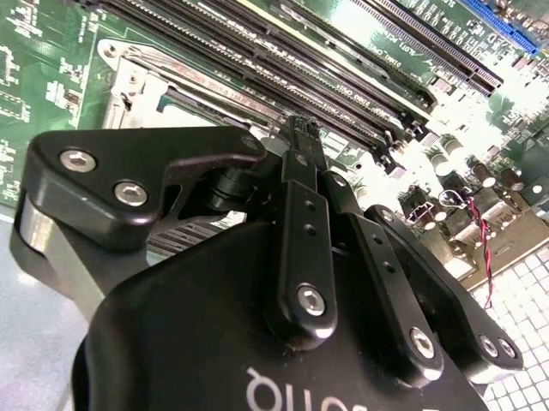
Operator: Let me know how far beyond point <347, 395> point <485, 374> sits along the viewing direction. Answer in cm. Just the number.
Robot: 2.3
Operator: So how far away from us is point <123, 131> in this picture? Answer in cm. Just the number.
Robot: 8.9
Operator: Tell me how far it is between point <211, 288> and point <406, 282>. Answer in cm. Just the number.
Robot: 5.3
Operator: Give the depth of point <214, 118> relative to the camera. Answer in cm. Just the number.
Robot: 15.5
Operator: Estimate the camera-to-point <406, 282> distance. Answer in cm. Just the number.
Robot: 9.0
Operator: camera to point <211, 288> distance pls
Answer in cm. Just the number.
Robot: 6.9
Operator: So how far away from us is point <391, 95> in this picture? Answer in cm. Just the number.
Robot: 14.3
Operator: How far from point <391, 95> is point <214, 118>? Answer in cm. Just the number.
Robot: 7.8
